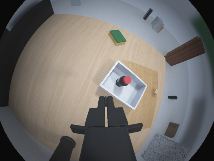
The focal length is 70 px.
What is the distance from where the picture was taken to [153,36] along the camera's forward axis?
1732 mm

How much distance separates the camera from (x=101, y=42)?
366 millimetres

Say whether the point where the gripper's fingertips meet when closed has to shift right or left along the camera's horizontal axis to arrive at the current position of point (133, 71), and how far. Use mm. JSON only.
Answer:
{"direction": "right", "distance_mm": 150}

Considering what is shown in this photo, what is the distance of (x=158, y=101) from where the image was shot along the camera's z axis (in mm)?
385

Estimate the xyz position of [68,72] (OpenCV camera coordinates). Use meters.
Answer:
(-0.185, -0.036, 0.308)

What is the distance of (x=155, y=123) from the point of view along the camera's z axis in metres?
1.278

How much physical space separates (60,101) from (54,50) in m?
0.286

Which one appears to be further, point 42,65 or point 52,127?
point 42,65

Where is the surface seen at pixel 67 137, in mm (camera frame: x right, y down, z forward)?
(-202, 293, 242)

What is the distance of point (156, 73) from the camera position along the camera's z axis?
1.349 feet

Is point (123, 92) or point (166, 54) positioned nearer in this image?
point (123, 92)

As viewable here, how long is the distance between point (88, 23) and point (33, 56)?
0.442 metres

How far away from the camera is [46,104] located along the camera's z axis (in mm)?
260

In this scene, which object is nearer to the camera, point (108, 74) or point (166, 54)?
point (108, 74)

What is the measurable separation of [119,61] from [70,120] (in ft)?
1.179

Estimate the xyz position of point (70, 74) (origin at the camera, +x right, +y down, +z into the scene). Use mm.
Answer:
(-172, -26, 309)

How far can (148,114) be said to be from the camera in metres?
0.356

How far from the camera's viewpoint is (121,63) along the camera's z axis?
0.304 meters

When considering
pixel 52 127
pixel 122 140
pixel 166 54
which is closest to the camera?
pixel 122 140

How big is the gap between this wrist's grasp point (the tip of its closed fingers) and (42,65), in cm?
40.4

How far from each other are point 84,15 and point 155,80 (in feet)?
7.539

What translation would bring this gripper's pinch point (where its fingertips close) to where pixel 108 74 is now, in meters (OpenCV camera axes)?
(0.006, -0.062, 0.130)

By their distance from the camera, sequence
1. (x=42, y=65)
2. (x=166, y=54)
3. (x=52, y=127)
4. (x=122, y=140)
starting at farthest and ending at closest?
1. (x=166, y=54)
2. (x=42, y=65)
3. (x=52, y=127)
4. (x=122, y=140)

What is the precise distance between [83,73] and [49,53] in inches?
10.35

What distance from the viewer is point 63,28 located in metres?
0.335

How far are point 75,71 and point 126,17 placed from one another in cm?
252.3

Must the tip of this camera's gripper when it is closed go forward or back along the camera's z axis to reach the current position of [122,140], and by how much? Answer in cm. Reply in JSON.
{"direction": "back", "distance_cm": 10.8}
